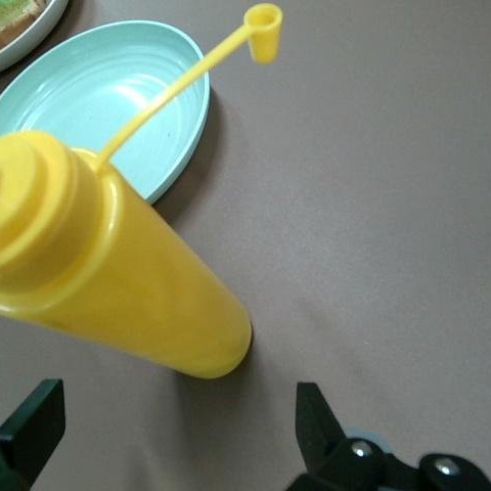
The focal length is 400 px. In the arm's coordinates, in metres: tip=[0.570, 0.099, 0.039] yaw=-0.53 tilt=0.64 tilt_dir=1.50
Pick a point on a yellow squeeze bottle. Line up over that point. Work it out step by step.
Yellow squeeze bottle: at (56, 244)
Where the gripper would land: (214, 398)
Gap right in the picture ≈ 0.012 m (measured parallel to the ground, though from here the point appears left of the landing spot)
Gap up in the picture ≈ 0.019 m
Picture right, in the arm's axes = (cos(yaw), sin(yaw)) = (cos(-0.53), sin(-0.53)) = (0.863, -0.506)
Picture up, in the arm's axes = (-sin(yaw), cos(yaw)) = (0.506, 0.863)
Move = gap right · picture right + gap up · picture up = 0.012 · (0.863, -0.506) + 0.019 · (0.506, 0.863) = (0.020, 0.010) m
New position = tip + move = (0.570, 0.099) + (0.020, 0.010) = (0.590, 0.109) m
Length of the move = √(0.020² + 0.010²) = 0.022 m
Lined up already (within 0.02 m)? 0.022 ≥ 0.02, so no
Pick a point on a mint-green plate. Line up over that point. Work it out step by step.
Mint-green plate: at (79, 92)
Where the gripper would land: (214, 398)
Gap right in the picture ≈ -0.110 m
Gap up in the picture ≈ 0.243 m
Picture right, in the arm's axes = (cos(yaw), sin(yaw)) = (cos(-0.53), sin(-0.53)) = (0.863, -0.506)
Picture up, in the arm's axes = (-sin(yaw), cos(yaw)) = (0.506, 0.863)
Move = gap right · picture right + gap up · picture up = -0.110 · (0.863, -0.506) + 0.243 · (0.506, 0.863) = (0.028, 0.265) m
New position = tip + move = (0.570, 0.099) + (0.028, 0.265) = (0.598, 0.364) m
Length of the move = √(0.028² + 0.265²) = 0.266 m
Lined up already (within 0.02 m)? 0.266 ≥ 0.02, so no
